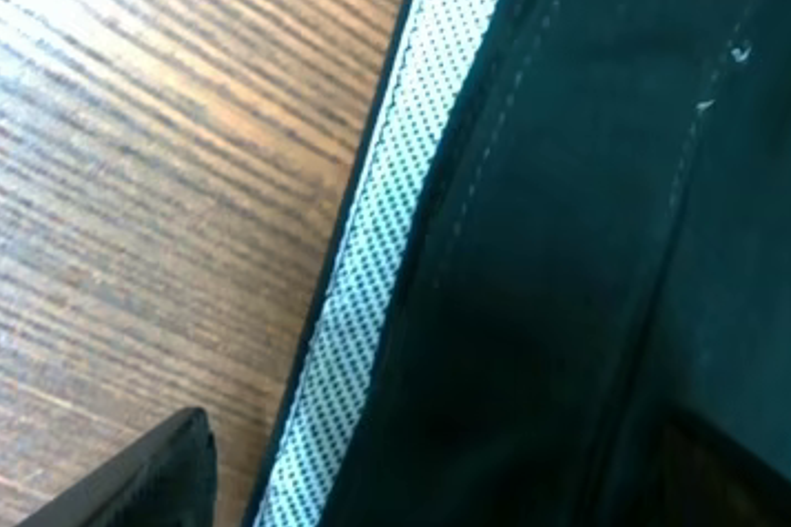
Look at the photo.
| the dark cloth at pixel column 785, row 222 side-to-side offset from the gripper axis | right by 6.7 cm |
| lens-to-dark cloth distance | 13.9 cm |
